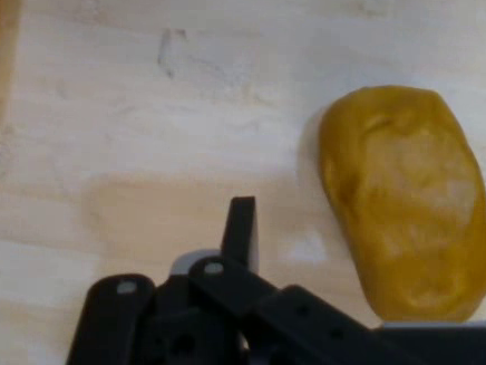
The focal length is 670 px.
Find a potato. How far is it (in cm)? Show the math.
Location: (408, 193)
Edge pixels: (342, 232), (481, 177)
Span in the image = sqrt((481 - 342)^2 + (232 - 177)^2) = 149 px
True span ≈ 5.4 cm
Distance from the camera = focal length * true span / span in the image = 670 * 5.4 / 149 = 24.3 cm
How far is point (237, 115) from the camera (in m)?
0.295
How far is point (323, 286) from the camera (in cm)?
28.3
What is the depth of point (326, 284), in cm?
28.3
